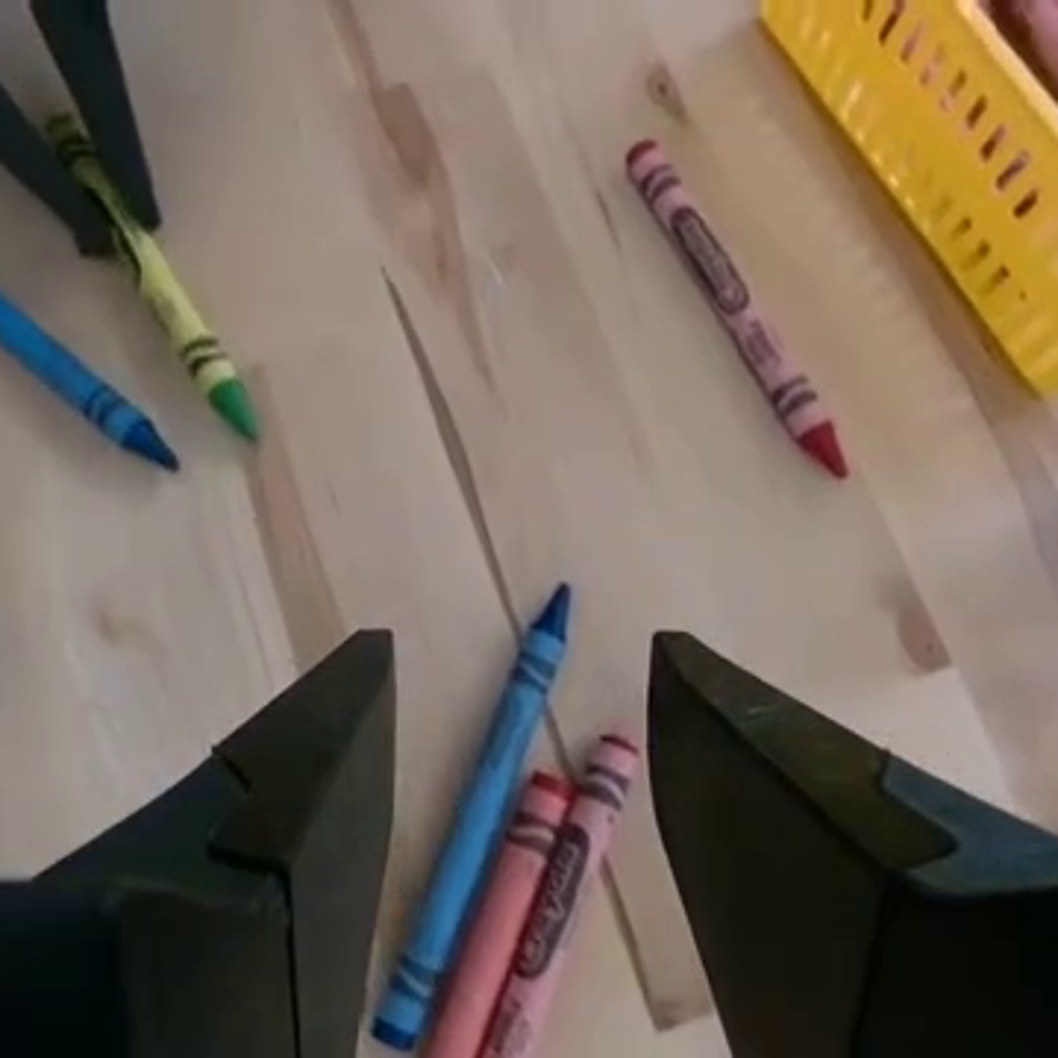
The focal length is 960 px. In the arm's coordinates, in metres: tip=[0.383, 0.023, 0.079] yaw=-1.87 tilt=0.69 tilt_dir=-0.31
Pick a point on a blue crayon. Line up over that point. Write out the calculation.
Blue crayon: pixel (486, 780)
Spot straight below the gripper: (501, 750)
Offset right in the image ≈ -0.002 m
Offset up in the image ≈ -0.006 m
Image right, in the arm's axes = (cos(yaw), sin(yaw)) = (cos(-1.87), sin(-1.87)) = (-0.295, -0.956)
Image up, in the arm's axes = (-sin(yaw), cos(yaw)) = (0.956, -0.295)
Move = offset right · image right + offset up · image up = -0.002 · (-0.295, -0.956) + (-0.006) · (0.956, -0.295) = (-0.005, 0.004) m
Goal = tip + move = (0.383, 0.023) + (-0.005, 0.004) = (0.378, 0.027) m
Distance to move = √((-0.005)² + 0.004²) = 0.006 m
Lined up already (within 0.02 m)? 0.006 < 0.02, so yes
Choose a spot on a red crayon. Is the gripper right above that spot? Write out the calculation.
Red crayon: pixel (736, 295)
Spot straight below the gripper: (501, 750)
Offset right in the image ≈ 0.055 m
Offset up in the image ≈ 0.101 m
Image right, in the arm's axes = (cos(yaw), sin(yaw)) = (cos(-1.87), sin(-1.87)) = (-0.295, -0.956)
Image up, in the arm's axes = (-sin(yaw), cos(yaw)) = (0.956, -0.295)
Move = offset right · image right + offset up · image up = 0.055 · (-0.295, -0.956) + 0.101 · (0.956, -0.295) = (0.080, -0.082) m
Goal = tip + move = (0.383, 0.023) + (0.080, -0.082) = (0.463, -0.059) m
Distance to move = √(0.080² + (-0.082)²) = 0.115 m
Lined up (within 0.02 m)? 0.115 ≥ 0.02, so no
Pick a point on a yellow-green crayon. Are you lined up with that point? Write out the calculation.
Yellow-green crayon: pixel (151, 280)
Spot straight below the gripper: (501, 750)
Offset right in the image ≈ -0.076 m
Offset up in the image ≈ 0.100 m
Image right, in the arm's axes = (cos(yaw), sin(yaw)) = (cos(-1.87), sin(-1.87)) = (-0.295, -0.956)
Image up, in the arm's axes = (-sin(yaw), cos(yaw)) = (0.956, -0.295)
Move = offset right · image right + offset up · image up = -0.076 · (-0.295, -0.956) + 0.100 · (0.956, -0.295) = (0.118, 0.043) m
Goal = tip + move = (0.383, 0.023) + (0.118, 0.043) = (0.501, 0.066) m
Distance to move = √(0.118² + 0.043²) = 0.126 m
Lined up (within 0.02 m)? 0.126 ≥ 0.02, so no
